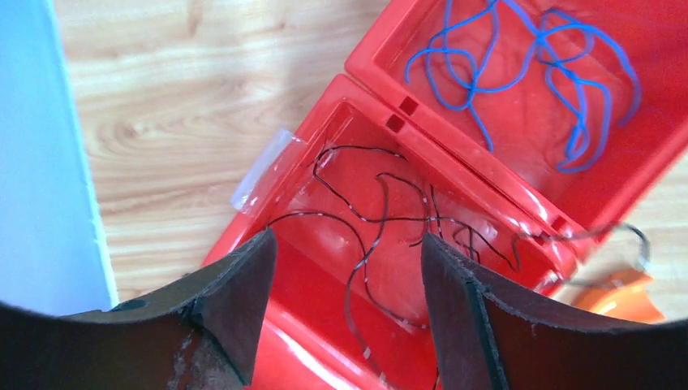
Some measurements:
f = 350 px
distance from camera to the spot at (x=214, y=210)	25cm
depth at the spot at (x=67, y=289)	27cm
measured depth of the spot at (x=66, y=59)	24cm
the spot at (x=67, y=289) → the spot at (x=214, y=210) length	14cm
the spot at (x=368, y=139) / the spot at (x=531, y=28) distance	12cm
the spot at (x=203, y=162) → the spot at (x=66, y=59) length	12cm
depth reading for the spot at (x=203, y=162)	25cm
